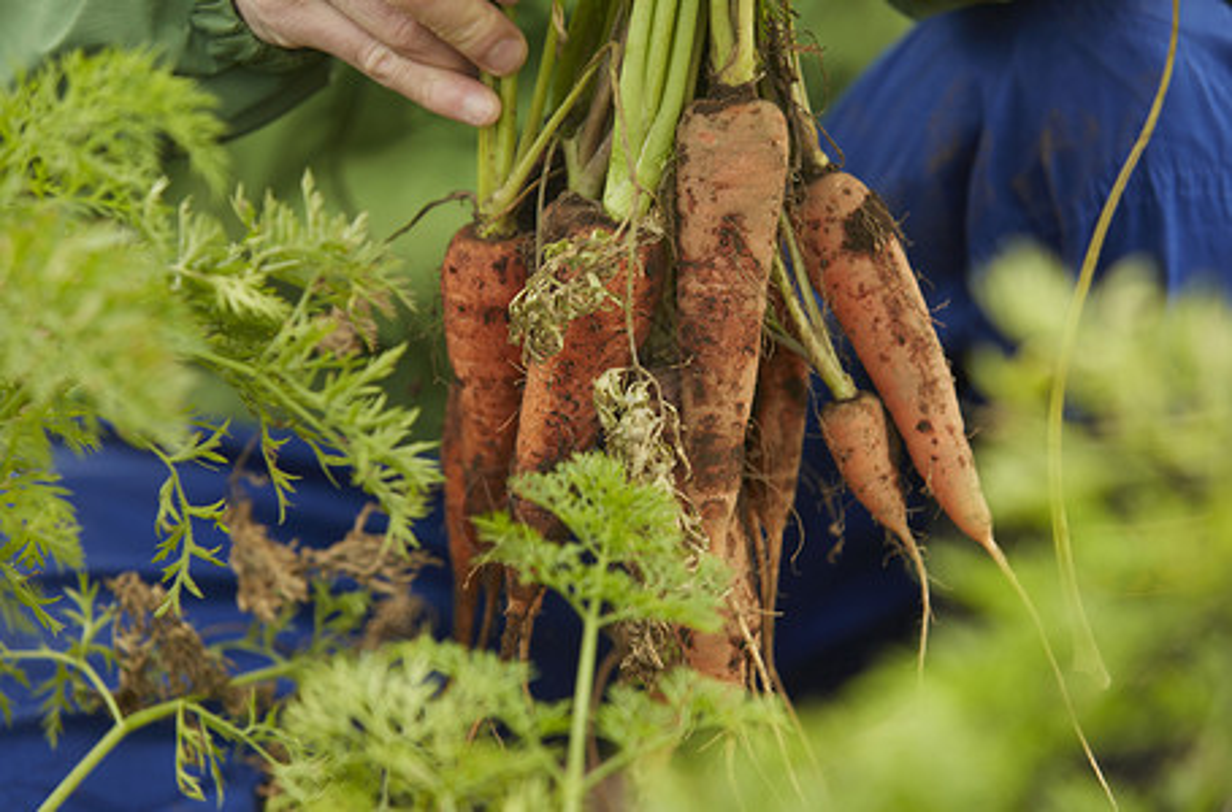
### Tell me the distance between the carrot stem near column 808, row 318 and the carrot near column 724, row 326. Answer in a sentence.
As the crow flies, the carrot stem near column 808, row 318 to the carrot near column 724, row 326 is 5.2 cm.

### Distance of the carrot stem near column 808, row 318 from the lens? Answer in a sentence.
The carrot stem near column 808, row 318 lies at roughly 54.0 cm from the camera.

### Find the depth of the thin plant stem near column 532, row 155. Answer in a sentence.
In camera coordinates, the thin plant stem near column 532, row 155 has a depth of 50.6 cm.

